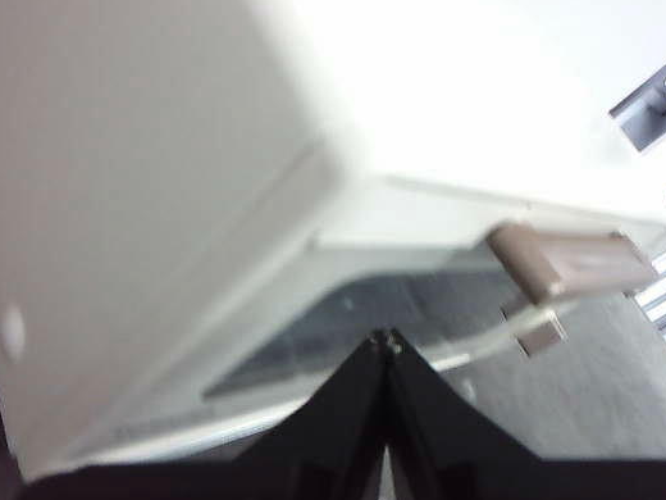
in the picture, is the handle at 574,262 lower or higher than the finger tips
higher
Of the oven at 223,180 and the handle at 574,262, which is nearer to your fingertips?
the oven
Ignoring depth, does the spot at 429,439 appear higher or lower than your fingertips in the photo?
lower
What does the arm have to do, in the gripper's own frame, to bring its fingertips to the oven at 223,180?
3.9 cm to the left; 3.5 cm up; 2.6 cm forward
